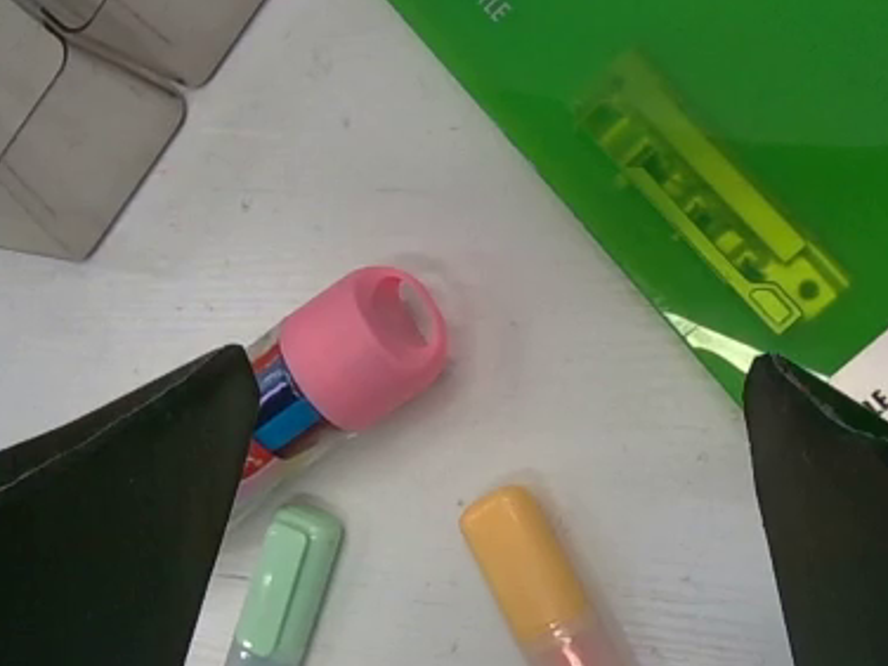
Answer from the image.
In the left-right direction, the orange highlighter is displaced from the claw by 1.6 cm to the right.
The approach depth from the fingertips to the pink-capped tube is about 6.7 cm.
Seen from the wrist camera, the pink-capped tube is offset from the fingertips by 4.8 cm to the left.
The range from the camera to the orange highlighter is 25.6 cm.
